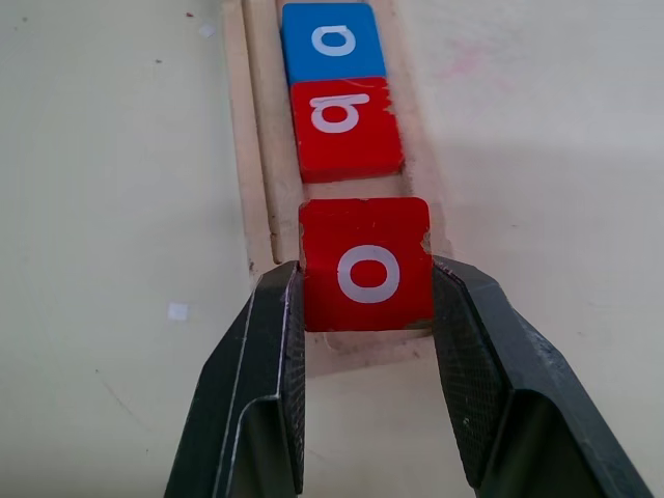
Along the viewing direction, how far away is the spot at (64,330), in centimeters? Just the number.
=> 10.2
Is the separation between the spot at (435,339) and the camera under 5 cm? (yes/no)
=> No
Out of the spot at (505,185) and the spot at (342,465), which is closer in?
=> spot at (342,465)
